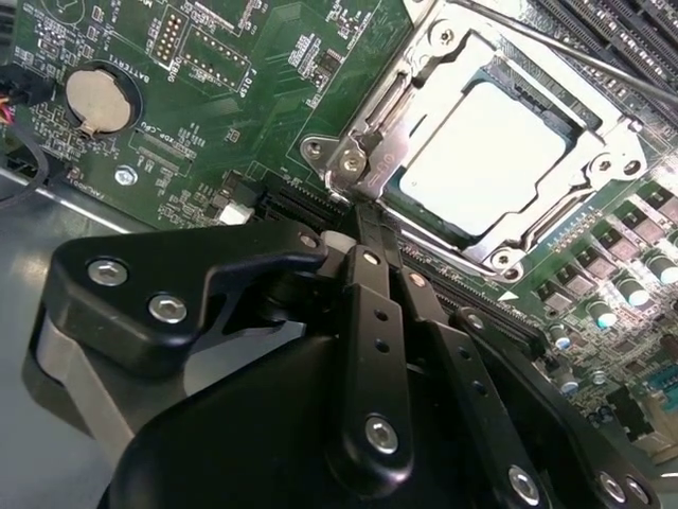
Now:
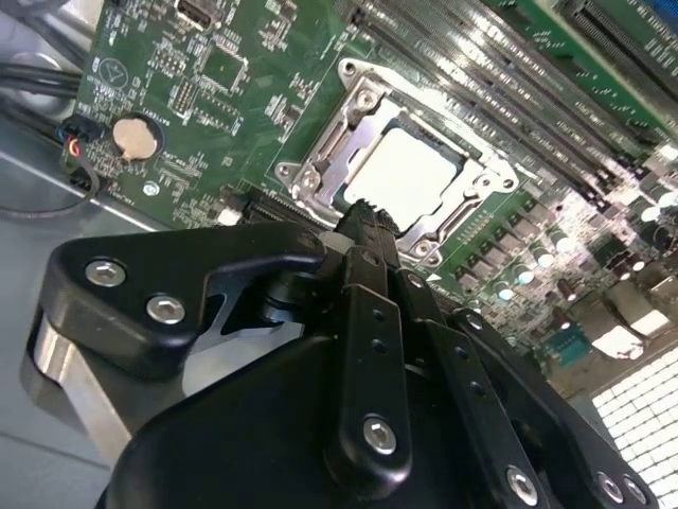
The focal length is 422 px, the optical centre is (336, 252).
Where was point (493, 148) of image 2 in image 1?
[619, 114]
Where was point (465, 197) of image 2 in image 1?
[570, 187]
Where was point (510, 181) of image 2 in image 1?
[635, 164]
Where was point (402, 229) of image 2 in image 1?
[475, 232]
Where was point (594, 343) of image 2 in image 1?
out of view
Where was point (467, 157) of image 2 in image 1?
[583, 127]
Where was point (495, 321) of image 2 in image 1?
[582, 351]
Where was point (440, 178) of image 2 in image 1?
[539, 159]
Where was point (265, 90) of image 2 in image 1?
[289, 26]
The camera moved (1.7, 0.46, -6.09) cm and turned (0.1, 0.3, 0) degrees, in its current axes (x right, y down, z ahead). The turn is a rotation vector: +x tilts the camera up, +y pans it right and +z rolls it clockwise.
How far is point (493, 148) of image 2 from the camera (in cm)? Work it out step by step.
Match in image 1: (619, 114)
Lens distortion: small
Corrected for the turn = (619, 114) rotated by (-0.1, -0.3, 0) degrees = (616, 115)
Shift in x = 616 - 493 = 123 px
Pixels from centre = 616 - 336 = 280 px
Depth = (focal length * move right - pixels from centre * move ahead) / shift = (422 * 1.7 - 280 * (-6.09)) / 123 = (717.4 - (-1705.2)) / 123 = 2422.6 / 123 = 19.7 cm
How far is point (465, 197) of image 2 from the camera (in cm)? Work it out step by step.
Match in image 1: (570, 187)
Lens distortion: small
Corrected for the turn = (570, 187) rotated by (-0.1, -0.3, 0) degrees = (567, 188)
Shift in x = 567 - 465 = 102 px
Pixels from centre = 567 - 336 = 231 px
Depth = (focal length * move right - pixels from centre * move ahead) / shift = (422 * 1.7 - 231 * (-6.09)) / 102 = (717.4 - (-1406.79)) / 102 = 2124.19 / 102 = 20.8 cm
